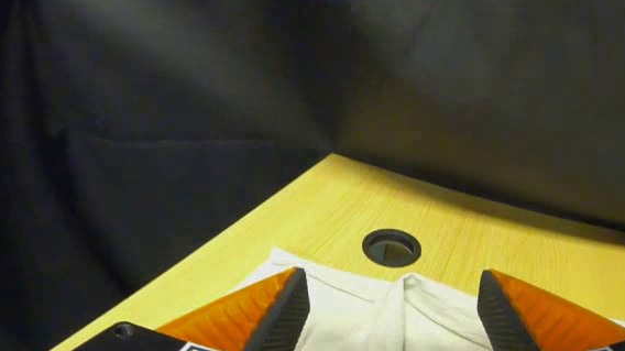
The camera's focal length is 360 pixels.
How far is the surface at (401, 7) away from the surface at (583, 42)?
approximately 17.9 cm

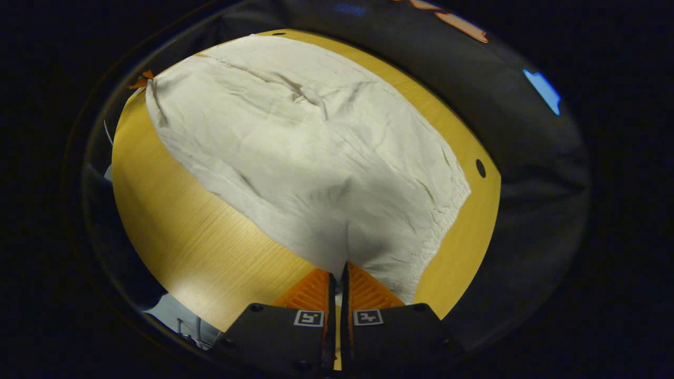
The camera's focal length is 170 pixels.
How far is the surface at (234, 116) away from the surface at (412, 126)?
approximately 28.4 cm

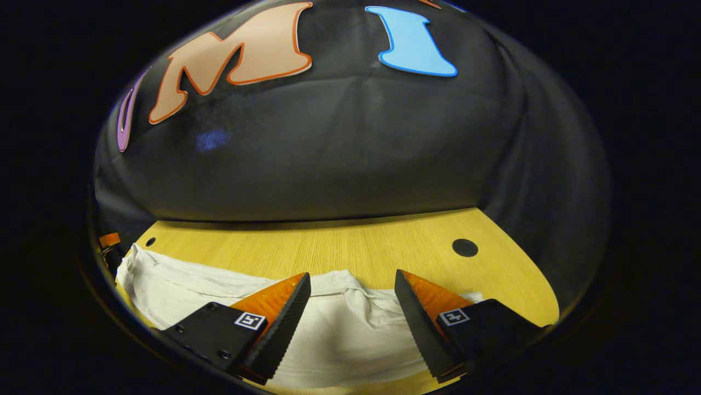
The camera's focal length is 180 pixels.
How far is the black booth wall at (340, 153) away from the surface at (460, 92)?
approximately 29.6 cm

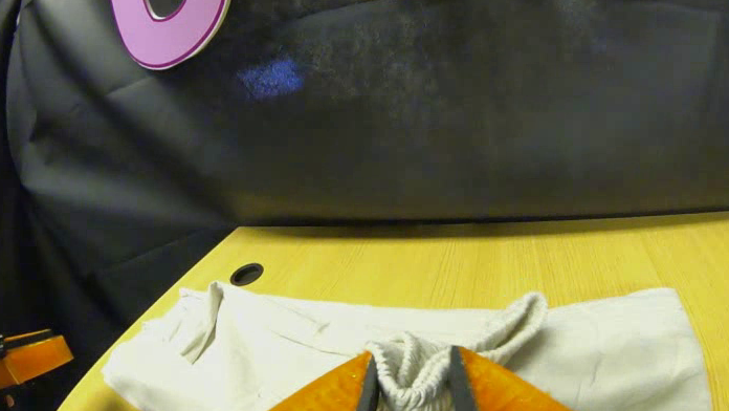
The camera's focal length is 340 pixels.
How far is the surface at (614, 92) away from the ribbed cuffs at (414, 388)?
approximately 33.1 cm

